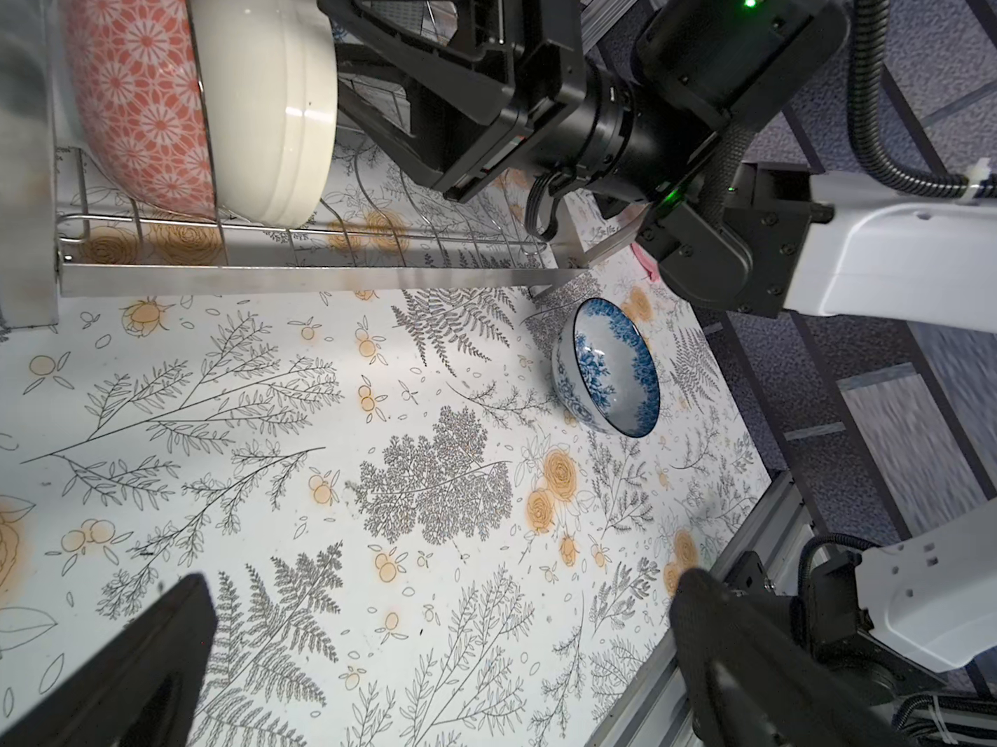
Along the tool axis, the pink patterned bowl seen at x=130, y=45 sits beyond the tool tip by 5.1 inches.
With respect to the gripper tips, the lateral displacement of the pink patterned bowl seen at x=130, y=45 is 4.3 inches to the left.
Looking through the wrist camera, the vertical separation between the gripper's forward line and the pink patterned bowl seen at x=130, y=45 is 3.8 inches up.
Right now, the blue-and-white bowl seen at x=607, y=384 is 15.5 inches from the gripper tips.
